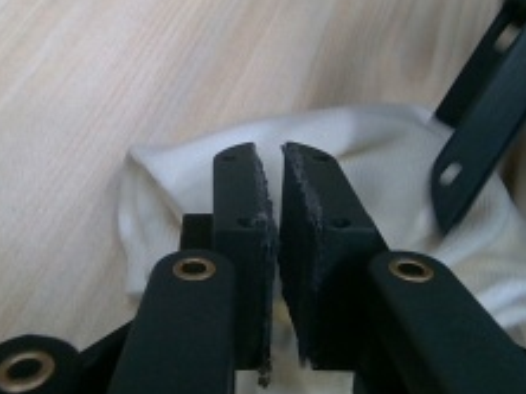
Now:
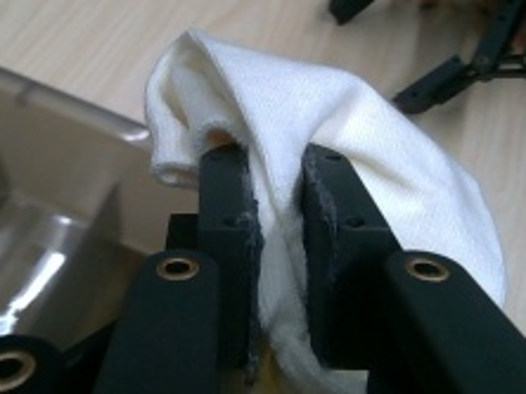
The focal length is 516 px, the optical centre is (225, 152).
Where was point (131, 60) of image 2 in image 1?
out of view
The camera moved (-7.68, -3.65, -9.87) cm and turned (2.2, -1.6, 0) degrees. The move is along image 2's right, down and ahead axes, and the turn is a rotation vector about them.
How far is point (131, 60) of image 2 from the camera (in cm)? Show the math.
In image 1: out of view, so can't triangulate
Depth ~ 29.7 cm
